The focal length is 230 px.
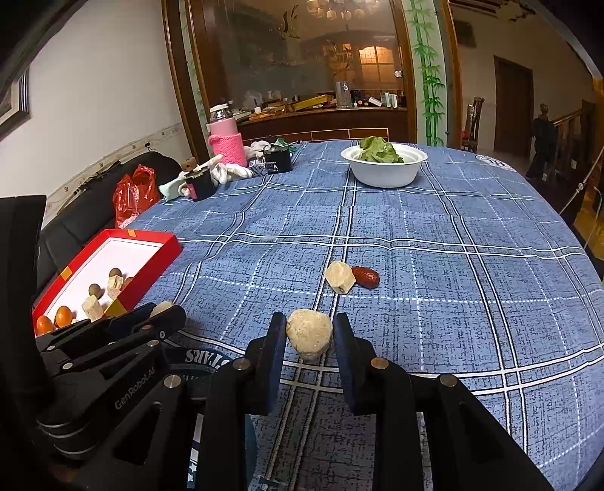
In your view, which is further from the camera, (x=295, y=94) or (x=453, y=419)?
(x=295, y=94)

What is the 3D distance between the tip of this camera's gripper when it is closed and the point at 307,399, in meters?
0.055

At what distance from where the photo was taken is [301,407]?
0.129 m

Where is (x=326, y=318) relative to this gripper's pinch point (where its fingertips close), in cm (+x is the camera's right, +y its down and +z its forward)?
(0.9, -0.5, -0.7)

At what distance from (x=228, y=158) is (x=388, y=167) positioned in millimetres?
388

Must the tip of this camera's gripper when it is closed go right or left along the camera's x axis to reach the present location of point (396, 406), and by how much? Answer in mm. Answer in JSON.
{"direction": "right", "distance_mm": 25}

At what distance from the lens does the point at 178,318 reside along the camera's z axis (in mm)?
155

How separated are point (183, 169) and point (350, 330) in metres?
0.467

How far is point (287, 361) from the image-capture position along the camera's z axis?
0.159m

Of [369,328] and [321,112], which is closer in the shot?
[369,328]

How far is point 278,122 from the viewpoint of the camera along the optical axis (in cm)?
112.4

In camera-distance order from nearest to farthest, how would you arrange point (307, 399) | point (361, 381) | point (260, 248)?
point (361, 381) < point (307, 399) < point (260, 248)

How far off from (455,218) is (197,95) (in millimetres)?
1840

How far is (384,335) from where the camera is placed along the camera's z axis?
16.2cm

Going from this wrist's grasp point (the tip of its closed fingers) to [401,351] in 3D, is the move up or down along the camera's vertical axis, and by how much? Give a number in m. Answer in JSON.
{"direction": "down", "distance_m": 0.029}

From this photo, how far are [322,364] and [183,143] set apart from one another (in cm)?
204.6

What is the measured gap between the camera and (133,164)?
1.048m

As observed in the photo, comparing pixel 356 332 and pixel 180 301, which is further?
pixel 180 301

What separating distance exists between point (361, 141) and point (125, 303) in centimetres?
45.8

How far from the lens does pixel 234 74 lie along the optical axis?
118.4 centimetres

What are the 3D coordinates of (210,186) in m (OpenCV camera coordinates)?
(-0.207, -0.156, 0.444)

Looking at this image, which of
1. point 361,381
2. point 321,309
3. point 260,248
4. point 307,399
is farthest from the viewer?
point 260,248

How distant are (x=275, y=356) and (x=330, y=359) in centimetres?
8.2

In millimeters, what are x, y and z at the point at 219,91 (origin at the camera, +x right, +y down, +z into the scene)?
(-620, -1178, 1222)

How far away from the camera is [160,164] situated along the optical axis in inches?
47.17

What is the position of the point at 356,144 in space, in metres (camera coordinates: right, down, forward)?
(0.133, -0.320, 0.578)

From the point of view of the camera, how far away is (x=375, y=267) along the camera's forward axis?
0.726 feet
